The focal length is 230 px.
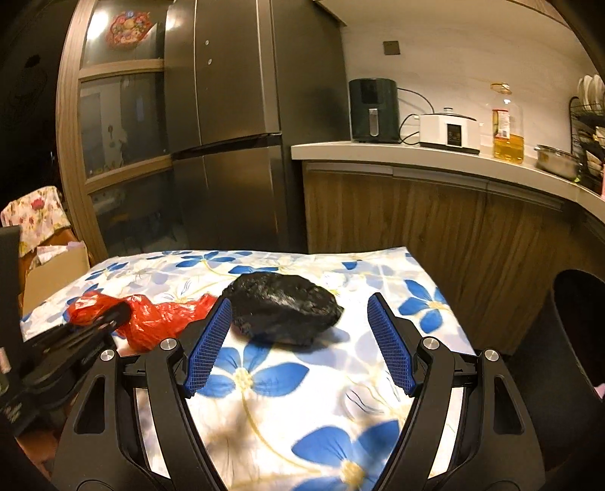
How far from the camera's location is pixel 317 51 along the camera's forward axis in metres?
0.745

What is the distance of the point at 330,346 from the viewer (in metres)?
0.202

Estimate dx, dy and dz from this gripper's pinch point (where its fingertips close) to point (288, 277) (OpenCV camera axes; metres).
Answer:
(-0.011, -0.003, 0.082)

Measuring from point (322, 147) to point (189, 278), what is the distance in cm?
56.2

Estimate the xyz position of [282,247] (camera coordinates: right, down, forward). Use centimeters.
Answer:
(-6.2, 2.4, 82.2)

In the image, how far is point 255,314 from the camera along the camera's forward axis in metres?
0.182

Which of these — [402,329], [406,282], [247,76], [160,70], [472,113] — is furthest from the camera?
[160,70]

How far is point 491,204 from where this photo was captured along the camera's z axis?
0.469 metres

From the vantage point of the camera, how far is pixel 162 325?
17.2 cm

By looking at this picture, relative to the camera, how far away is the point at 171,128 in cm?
92.3

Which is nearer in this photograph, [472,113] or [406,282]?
[406,282]

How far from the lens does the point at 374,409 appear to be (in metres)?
0.135

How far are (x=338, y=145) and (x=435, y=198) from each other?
1.089 feet

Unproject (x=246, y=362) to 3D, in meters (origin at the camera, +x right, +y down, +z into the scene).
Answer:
(-0.048, 0.109, 0.183)

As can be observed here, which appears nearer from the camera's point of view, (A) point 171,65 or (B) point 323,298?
(B) point 323,298

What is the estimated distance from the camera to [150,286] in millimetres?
293

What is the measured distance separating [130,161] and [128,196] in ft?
0.602

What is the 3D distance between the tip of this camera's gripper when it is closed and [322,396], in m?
0.089

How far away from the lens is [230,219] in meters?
0.897

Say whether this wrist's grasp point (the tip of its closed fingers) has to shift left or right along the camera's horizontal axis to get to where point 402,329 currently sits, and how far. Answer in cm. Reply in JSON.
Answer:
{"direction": "right", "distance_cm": 4.2}

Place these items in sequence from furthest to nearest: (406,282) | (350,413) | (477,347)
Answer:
(477,347) → (406,282) → (350,413)

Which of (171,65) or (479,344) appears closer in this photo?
(479,344)

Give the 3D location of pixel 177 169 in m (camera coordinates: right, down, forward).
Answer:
(-0.616, -0.357, 1.007)

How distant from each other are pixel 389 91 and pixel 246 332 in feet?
3.392

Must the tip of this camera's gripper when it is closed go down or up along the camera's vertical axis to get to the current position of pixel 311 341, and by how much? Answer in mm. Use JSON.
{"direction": "down", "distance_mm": 51}

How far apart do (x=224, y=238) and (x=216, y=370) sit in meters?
0.845
